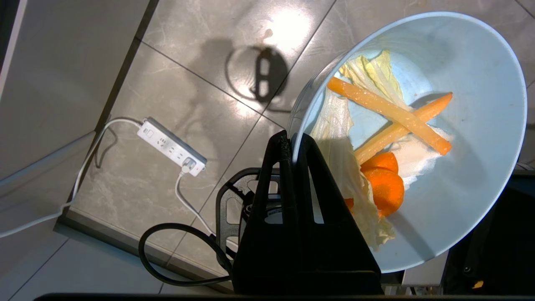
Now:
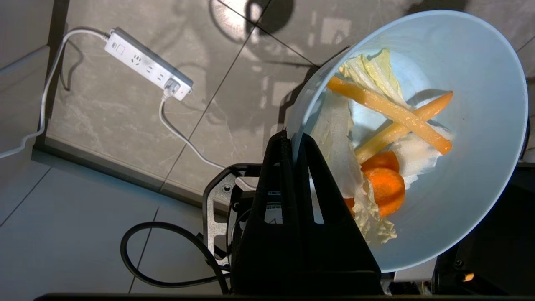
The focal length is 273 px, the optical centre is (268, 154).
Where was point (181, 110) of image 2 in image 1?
[195, 185]
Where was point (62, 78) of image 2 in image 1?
[96, 157]
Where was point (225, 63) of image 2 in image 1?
[236, 145]
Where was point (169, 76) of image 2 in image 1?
[188, 155]
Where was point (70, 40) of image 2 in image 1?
[110, 127]
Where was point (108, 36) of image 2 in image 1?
[141, 123]
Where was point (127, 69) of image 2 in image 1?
[152, 150]
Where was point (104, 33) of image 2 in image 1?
[138, 121]
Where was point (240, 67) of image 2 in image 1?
[248, 148]
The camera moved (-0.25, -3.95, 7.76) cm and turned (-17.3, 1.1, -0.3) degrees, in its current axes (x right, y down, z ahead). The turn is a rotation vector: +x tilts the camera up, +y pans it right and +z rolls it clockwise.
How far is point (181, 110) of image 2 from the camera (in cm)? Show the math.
In image 1: (195, 185)
Lens distortion: small
With the camera's turn undone = (195, 185) rotated by (17.3, -1.1, 0.3) degrees = (188, 101)
Shift in y = 101 - 110 = -9 px, too small to triangulate
Estimated depth ≈ 78.0 cm
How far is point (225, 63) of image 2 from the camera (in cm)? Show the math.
In image 1: (236, 145)
Lens distortion: small
With the camera's turn undone = (236, 145) rotated by (17.3, -1.1, 0.3) degrees = (229, 59)
Shift in x = 229 - 225 = 4 px, too small to triangulate
Estimated depth ≈ 69.6 cm
